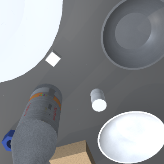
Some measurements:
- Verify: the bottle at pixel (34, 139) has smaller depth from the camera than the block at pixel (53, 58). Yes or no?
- Yes
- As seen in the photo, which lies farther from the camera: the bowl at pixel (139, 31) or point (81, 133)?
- Point (81, 133)
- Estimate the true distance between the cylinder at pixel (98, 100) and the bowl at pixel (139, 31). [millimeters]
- Roughly 122 millimeters
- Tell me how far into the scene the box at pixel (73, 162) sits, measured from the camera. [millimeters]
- Roughly 366 millimeters
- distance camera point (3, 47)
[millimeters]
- Roughly 296 millimeters
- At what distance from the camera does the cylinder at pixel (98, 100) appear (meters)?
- Roughly 0.30 meters
